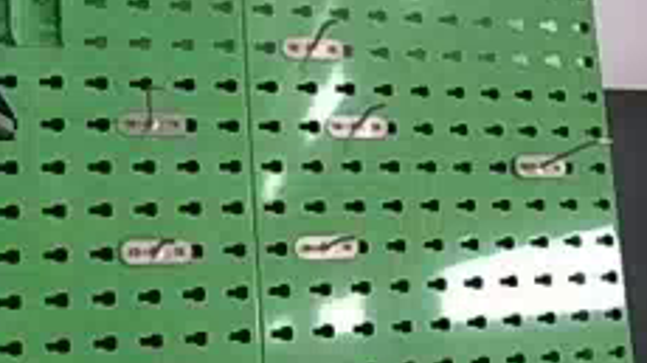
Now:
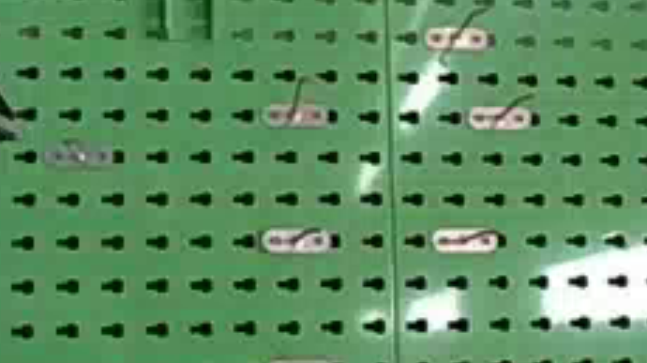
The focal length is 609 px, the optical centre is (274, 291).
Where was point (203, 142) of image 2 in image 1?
[56, 151]
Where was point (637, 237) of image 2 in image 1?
[489, 240]
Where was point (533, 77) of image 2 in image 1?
[388, 87]
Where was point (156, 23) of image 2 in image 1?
[2, 28]
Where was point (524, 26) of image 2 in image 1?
[378, 38]
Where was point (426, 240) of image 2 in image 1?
[288, 248]
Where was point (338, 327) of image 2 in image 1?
[203, 339]
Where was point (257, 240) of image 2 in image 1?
[115, 252]
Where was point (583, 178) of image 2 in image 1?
[438, 185]
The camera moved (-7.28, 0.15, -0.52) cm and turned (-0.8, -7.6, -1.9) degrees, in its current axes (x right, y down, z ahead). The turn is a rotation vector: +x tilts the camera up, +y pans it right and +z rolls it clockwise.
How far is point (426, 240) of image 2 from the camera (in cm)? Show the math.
In image 1: (288, 248)
Lens distortion: small
Corrected for the turn = (288, 248) rotated by (0.8, 7.6, 1.9) degrees = (371, 241)
Disparity in x = 371 − 426 = -55 px
Pixels from centre = 371 − 274 = 97 px
Depth = (focal length × move right − pixels from centre × move ahead) ÷ disparity = (609 × (-7.28) − 97 × (-0.52)) ÷ (-55) = (-4433.52 − (-50.44)) ÷ (-55) = -4383.08 ÷ (-55) = 79.7 cm
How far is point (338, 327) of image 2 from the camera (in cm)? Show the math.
In image 1: (203, 339)
Lens distortion: small
Corrected for the turn = (203, 339) rotated by (0.8, 7.6, 1.9) degrees = (283, 329)
Disparity in x = 283 − 338 = -55 px
Pixels from centre = 283 − 274 = 9 px
Depth = (focal length × move right − pixels from centre × move ahead) ÷ disparity = (609 × (-7.28) − 9 × (-0.52)) ÷ (-55) = (-4433.52 − (-4.68)) ÷ (-55) = -4428.84 ÷ (-55) = 80.5 cm
